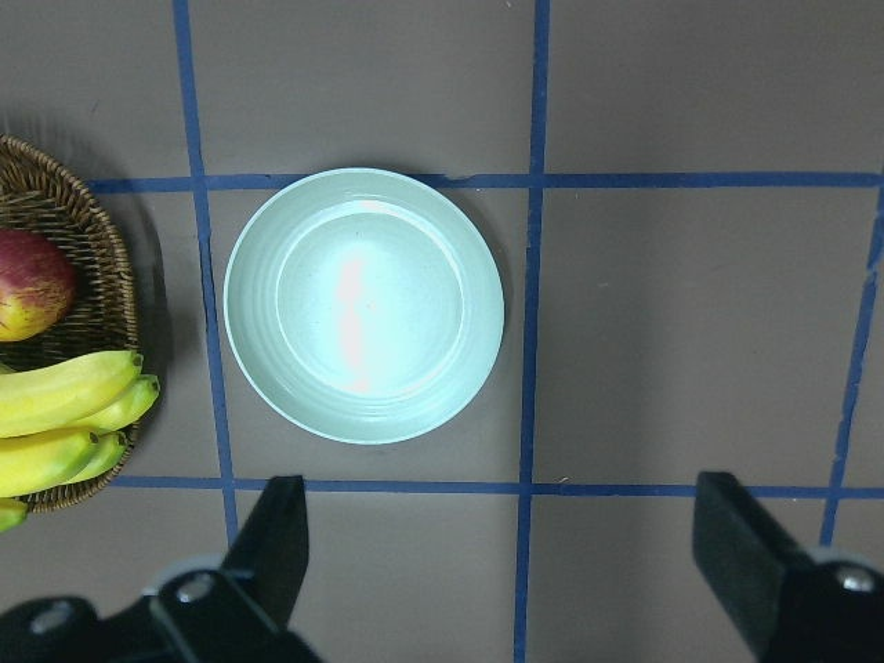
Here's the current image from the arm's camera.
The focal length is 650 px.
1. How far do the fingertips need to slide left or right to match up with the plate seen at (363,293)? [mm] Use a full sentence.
To be in line with the plate seen at (363,293), the fingertips should slide 83 mm left.
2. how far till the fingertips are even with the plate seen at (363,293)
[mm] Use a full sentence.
To be level with the plate seen at (363,293), the gripper must still advance 313 mm.
